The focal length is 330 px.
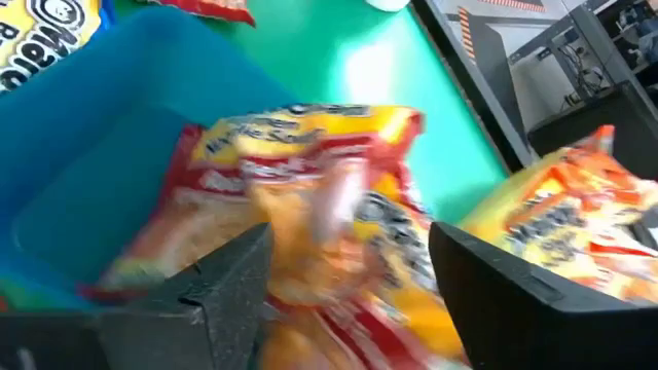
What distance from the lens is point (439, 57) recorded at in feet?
1.304

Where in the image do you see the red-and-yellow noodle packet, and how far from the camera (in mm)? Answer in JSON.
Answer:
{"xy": [309, 220], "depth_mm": 119}

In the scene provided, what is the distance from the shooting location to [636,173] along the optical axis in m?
1.939

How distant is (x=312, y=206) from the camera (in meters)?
0.122

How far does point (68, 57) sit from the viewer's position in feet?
0.414

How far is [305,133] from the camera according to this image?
5.49 inches

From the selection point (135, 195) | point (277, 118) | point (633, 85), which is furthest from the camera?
point (633, 85)

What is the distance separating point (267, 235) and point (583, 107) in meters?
2.559

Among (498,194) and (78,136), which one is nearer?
(78,136)

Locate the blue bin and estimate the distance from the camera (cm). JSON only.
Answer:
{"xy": [94, 195], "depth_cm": 16.8}

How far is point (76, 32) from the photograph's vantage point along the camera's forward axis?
16.7 centimetres

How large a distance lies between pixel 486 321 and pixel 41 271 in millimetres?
177

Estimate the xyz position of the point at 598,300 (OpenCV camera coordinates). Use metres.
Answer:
(0.051, 0.022, 0.062)

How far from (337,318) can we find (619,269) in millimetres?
208

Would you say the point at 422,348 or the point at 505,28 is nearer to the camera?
the point at 422,348

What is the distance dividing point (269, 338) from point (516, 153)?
0.366 meters

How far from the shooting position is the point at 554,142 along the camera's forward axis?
221.7cm

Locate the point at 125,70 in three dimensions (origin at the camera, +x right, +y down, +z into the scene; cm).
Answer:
(-10.1, -5.6, 16.8)

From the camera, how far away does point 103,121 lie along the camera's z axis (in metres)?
0.176
